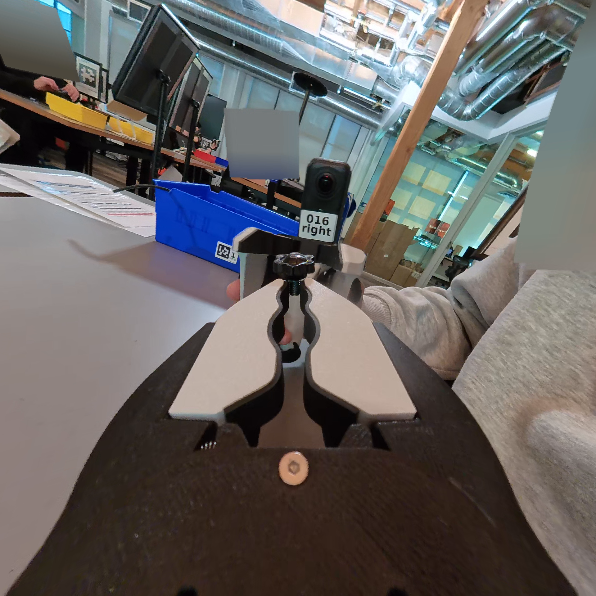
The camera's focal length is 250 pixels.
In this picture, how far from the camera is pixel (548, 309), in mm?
About 207 millimeters
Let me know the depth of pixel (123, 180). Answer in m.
About 3.901 meters
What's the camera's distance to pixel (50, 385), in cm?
About 17.0 centimeters
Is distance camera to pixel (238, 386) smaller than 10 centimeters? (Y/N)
Y
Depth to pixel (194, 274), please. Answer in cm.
About 39.6 centimeters
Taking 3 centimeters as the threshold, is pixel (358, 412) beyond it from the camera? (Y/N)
Y
